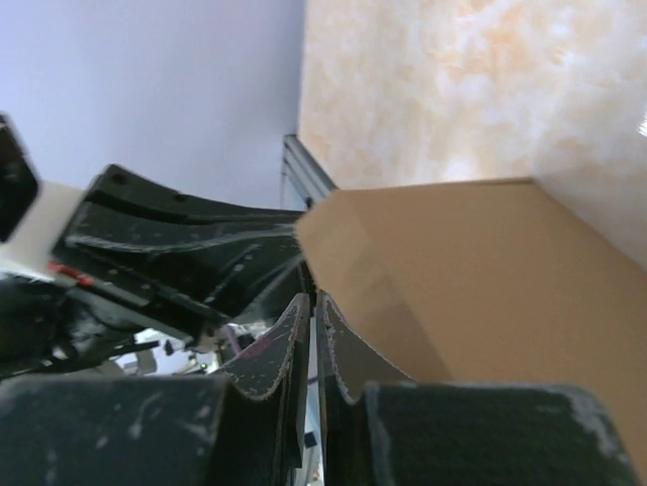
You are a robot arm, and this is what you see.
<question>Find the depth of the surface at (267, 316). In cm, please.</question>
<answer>It's about 40.4 centimeters away.</answer>
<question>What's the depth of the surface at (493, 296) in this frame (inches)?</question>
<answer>Close to 6.3 inches.</answer>
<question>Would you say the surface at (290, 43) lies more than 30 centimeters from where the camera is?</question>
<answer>Yep</answer>
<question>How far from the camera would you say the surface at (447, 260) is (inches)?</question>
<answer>Around 6.7 inches.</answer>
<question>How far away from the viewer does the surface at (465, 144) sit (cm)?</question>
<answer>Depth: 29.0 centimeters.</answer>
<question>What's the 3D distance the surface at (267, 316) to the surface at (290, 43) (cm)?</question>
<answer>It's about 42.3 centimeters.</answer>
